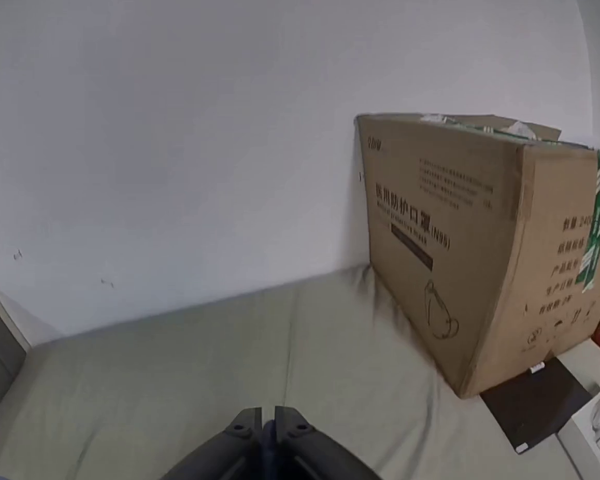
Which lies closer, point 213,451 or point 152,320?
point 213,451

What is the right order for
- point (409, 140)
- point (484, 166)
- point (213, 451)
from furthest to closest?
point (409, 140)
point (484, 166)
point (213, 451)

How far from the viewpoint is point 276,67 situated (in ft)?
2.472

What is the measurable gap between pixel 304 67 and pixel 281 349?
78.4 cm

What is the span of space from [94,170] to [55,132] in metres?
0.191

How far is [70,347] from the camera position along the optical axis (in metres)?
0.829

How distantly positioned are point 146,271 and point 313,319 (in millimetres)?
577

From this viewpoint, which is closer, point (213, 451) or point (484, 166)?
point (213, 451)

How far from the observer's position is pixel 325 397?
1.867 ft

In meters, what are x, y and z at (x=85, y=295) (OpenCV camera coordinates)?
(-0.789, 0.178, 0.876)

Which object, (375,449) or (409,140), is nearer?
(375,449)

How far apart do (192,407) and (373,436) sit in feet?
1.360

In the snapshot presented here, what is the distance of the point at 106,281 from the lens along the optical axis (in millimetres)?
877

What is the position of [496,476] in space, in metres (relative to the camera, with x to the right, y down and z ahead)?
(0.377, 0.394, 0.335)

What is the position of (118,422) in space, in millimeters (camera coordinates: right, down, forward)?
(-447, 440, 532)

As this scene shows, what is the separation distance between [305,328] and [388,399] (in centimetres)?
31.4

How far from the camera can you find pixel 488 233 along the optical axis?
40.6 cm

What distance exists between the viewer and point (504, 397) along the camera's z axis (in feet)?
1.581

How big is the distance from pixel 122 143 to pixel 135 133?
0.051 metres

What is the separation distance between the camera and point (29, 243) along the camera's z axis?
2.471 feet

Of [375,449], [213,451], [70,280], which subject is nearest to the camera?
[213,451]

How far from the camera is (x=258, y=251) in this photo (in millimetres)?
957

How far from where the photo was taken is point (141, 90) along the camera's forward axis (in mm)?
694
